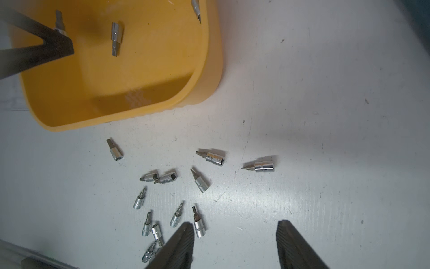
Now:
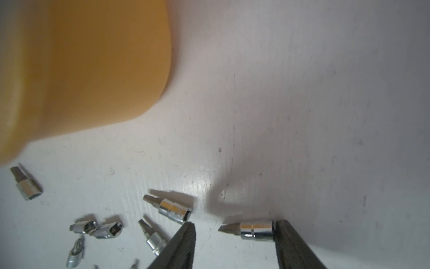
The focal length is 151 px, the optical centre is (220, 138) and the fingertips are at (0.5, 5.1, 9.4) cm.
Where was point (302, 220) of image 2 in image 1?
[289, 160]
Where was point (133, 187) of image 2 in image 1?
[188, 148]
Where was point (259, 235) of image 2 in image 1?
[266, 168]
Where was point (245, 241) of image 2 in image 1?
[257, 174]
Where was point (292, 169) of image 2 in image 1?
[283, 130]
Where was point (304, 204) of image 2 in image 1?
[290, 150]
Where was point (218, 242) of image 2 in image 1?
[239, 181]
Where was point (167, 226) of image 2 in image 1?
[207, 173]
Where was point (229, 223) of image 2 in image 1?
[247, 165]
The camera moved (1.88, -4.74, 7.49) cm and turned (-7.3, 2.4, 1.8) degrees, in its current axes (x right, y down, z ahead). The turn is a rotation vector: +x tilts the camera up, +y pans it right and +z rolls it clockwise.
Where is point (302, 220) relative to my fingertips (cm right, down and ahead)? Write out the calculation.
Same point in image 1: (289, 160)
Lens distortion: small
Corrected for the turn = (289, 160) rotated by (7.3, -2.4, -1.8) degrees = (281, 138)
Parallax in y = 138 − 220 = -82 px
Pixels from centre = 138 − 138 = 0 px
Depth = (focal length × move down − pixels from centre × move ahead) ÷ parallax = (151 × (-4.74) − 0 × 7.49) ÷ (-82) = (-715.74 − 0) ÷ (-82) = -715.74 ÷ (-82) = 8.7 cm
Right of the camera ≈ 4.7 cm
Down from the camera ≈ 4.4 cm
Offset = (right, down, depth) − fingertips = (4.7, 4.4, 8.7) − (0.5, 5.1, 9.4) = (4.2, -0.7, -0.7) cm
Between the fingers? maybe
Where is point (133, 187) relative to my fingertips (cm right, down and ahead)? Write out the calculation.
Same point in image 1: (188, 148)
Lens distortion: small
Corrected for the turn = (188, 148) rotated by (7.3, -2.4, -1.8) degrees = (181, 130)
Parallax in y = 130 − 187 = -57 px
Pixels from centre = 130 − 138 = -8 px
Depth = (focal length × move down − pixels from centre × move ahead) ÷ parallax = (151 × (-4.74) − (-8) × 7.49) ÷ (-57) = (-715.74 − (-59.92)) ÷ (-57) = -655.82 ÷ (-57) = 11.5 cm
Right of the camera ≈ -6.7 cm
Down from the camera ≈ 3.5 cm
Offset = (right, down, depth) − fingertips = (-6.7, 3.5, 11.5) − (0.5, 5.1, 9.4) = (-7.2, -1.6, 2.1) cm
Between the fingers? no
